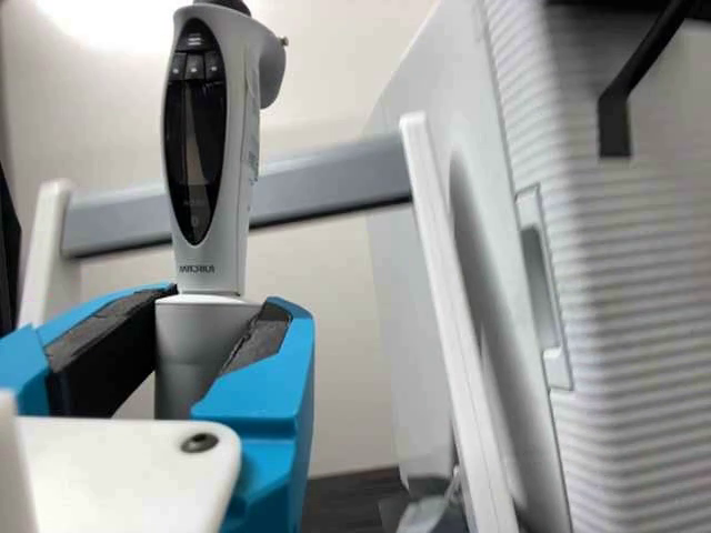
**I'm trying to tell which is farther from the camera, the spot at (84,129) or the spot at (571,37). Answer in a sentence.**
The farther one is the spot at (84,129).

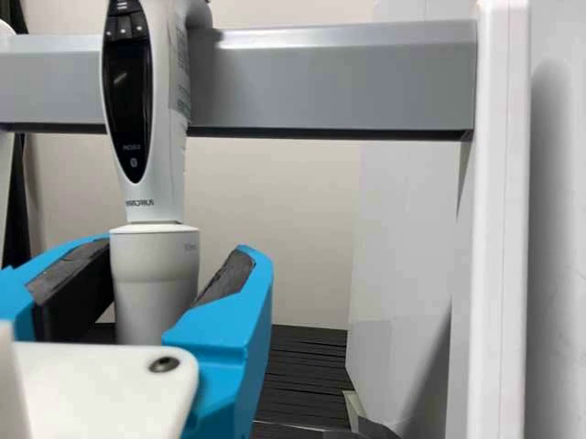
**I'm trying to tell which is farther from the camera, the spot at (246,180) or the spot at (504,143). Answer in a sentence.**
The farther one is the spot at (246,180).

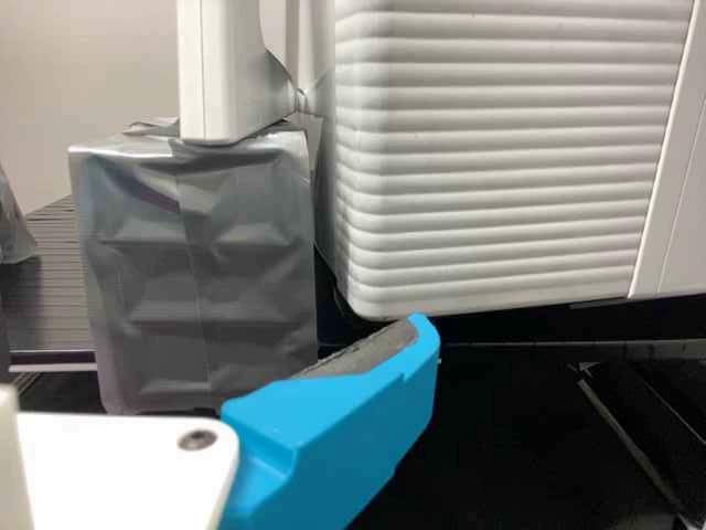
**I'm trying to tell which is farther from the camera, the spot at (480,95) or the spot at (243,252). Answer in a sentence.**
The farther one is the spot at (243,252).

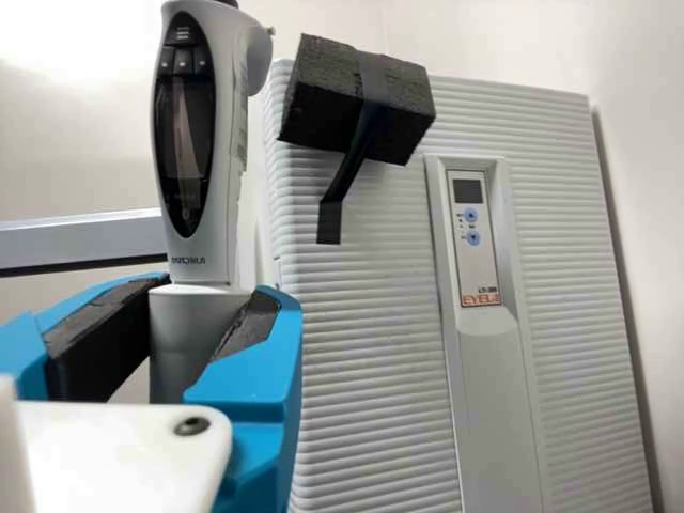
**I'm trying to tell which is farther from the camera, the spot at (679,366) or the spot at (17,87). Answer in a sentence.**
The farther one is the spot at (17,87).

